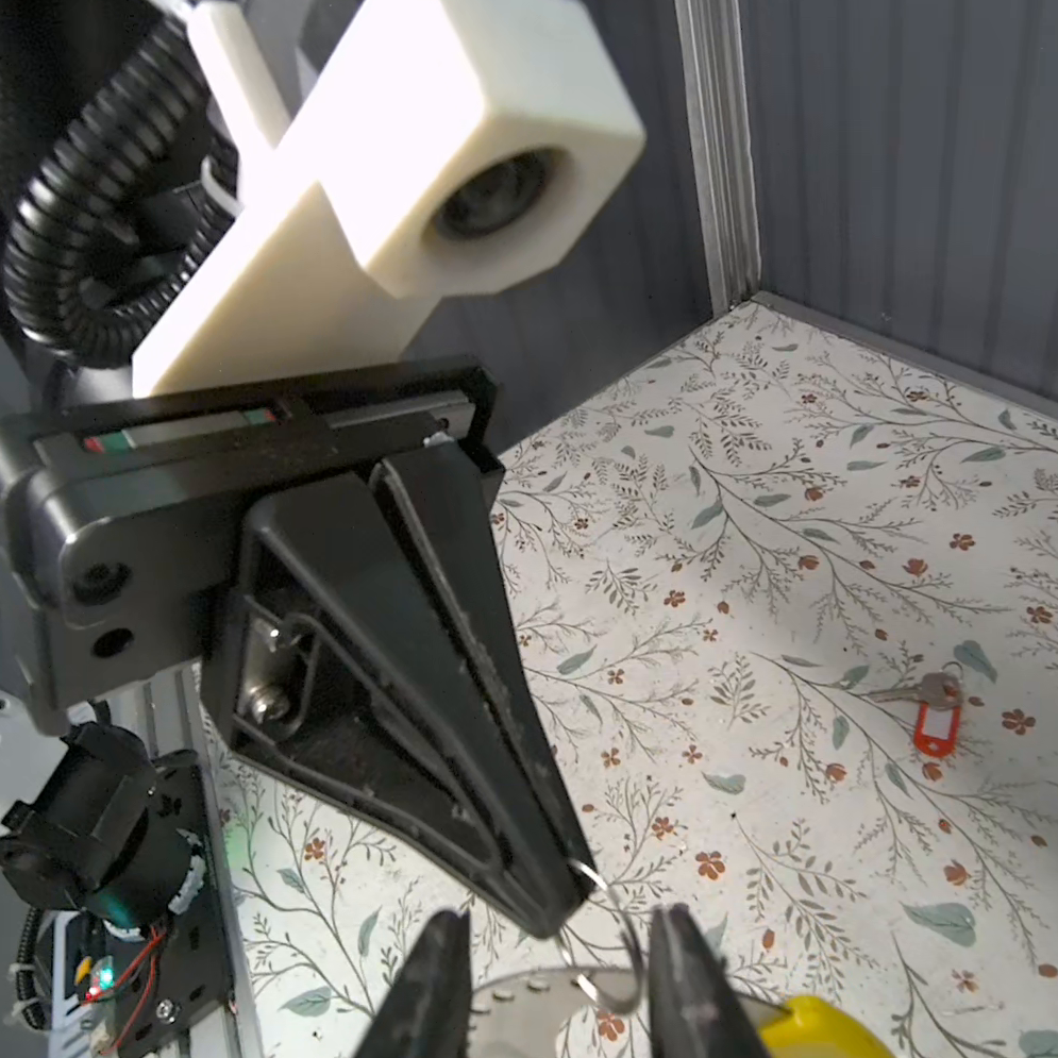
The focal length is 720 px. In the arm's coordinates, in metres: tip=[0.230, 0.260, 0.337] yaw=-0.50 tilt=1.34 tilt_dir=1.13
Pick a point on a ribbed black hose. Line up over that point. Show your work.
Ribbed black hose: at (119, 135)
Spot straight below the gripper: below the image
Gap right in the image: about -0.052 m
Gap up in the image: about 0.090 m
Image right, in the arm's axes = (cos(yaw), sin(yaw)) = (cos(-0.50), sin(-0.50)) = (0.878, -0.479)
Image up, in the arm's axes = (-sin(yaw), cos(yaw)) = (0.479, 0.878)
Move = gap right * image right + gap up * image up = -0.052 * (0.878, -0.479) + 0.090 * (0.479, 0.878) = (-0.003, 0.104) m
Goal = tip + move = (0.230, 0.260) + (-0.003, 0.104) = (0.227, 0.364) m
Length of the move = sqrt((-0.003)^2 + 0.104^2) = 0.104 m
Lined up already (within 0.02 m)? 0.104 >= 0.02, so no
